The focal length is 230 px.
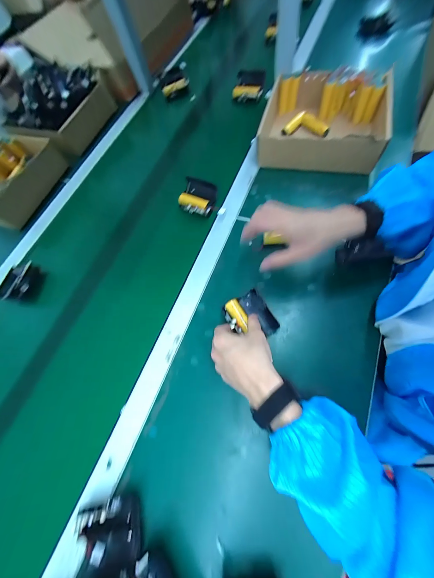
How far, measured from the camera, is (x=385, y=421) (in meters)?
0.373

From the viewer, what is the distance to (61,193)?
62.0 centimetres

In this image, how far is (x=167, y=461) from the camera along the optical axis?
1.080 ft

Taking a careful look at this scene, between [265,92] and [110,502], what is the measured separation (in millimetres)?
882

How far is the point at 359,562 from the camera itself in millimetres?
185

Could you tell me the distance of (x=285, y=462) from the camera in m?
0.211

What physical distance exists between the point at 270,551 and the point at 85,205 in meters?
0.808

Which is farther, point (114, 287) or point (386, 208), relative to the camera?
point (114, 287)

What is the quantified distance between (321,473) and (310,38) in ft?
3.413

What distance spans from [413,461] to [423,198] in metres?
0.410

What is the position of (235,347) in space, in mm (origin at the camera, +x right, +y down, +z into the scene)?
(24, 76, 292)

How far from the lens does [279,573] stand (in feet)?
0.893

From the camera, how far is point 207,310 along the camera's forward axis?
41.4 centimetres

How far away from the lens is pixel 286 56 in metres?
0.636

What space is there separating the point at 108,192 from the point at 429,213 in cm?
73.8

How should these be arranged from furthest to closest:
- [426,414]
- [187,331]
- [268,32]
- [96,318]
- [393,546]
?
[268,32] > [96,318] > [187,331] > [426,414] > [393,546]

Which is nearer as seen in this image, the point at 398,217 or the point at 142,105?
the point at 398,217

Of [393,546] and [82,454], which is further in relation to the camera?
[82,454]

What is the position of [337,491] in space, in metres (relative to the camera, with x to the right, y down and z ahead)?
(0.099, 0.166, 0.185)

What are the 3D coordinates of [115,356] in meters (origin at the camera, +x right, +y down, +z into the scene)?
(-0.224, 0.148, 0.498)

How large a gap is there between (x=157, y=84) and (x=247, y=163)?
53.2cm

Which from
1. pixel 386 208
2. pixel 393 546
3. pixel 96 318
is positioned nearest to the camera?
pixel 393 546

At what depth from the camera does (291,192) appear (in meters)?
0.494
